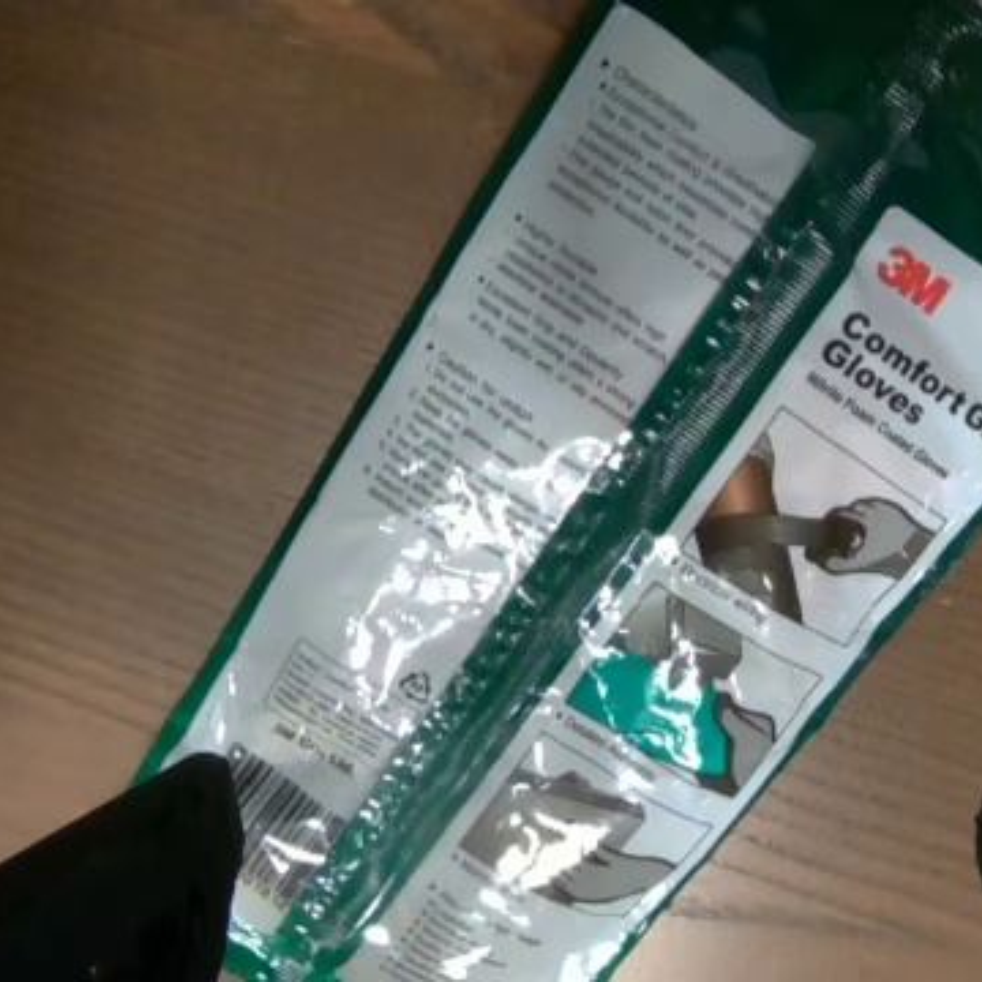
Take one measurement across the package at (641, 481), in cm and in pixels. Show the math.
True size ~ 13.1 cm
Edges: (424, 293), (859, 670)
Size in pixels = sqrt((859 - 424)**2 + (670 - 293)**2) = 576 px
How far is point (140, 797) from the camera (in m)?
0.080
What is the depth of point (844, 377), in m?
0.185
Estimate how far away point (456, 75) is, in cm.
18.6
